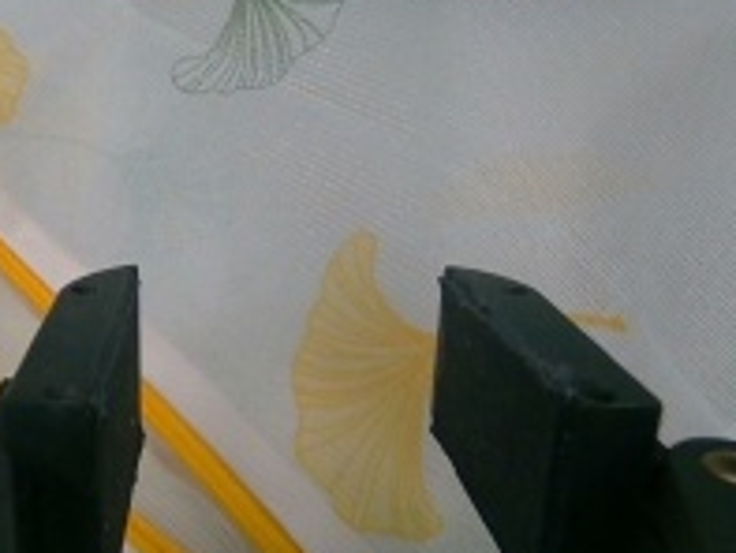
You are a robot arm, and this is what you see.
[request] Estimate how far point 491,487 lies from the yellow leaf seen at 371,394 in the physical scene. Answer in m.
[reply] approximately 0.079 meters
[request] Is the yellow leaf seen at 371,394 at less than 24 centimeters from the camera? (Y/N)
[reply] Y
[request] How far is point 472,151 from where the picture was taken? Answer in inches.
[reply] approximately 7.9 inches
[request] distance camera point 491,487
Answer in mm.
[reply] approximately 91 millimeters
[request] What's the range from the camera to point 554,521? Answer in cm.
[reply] approximately 7.9 centimeters
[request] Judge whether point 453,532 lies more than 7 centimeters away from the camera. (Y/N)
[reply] Y
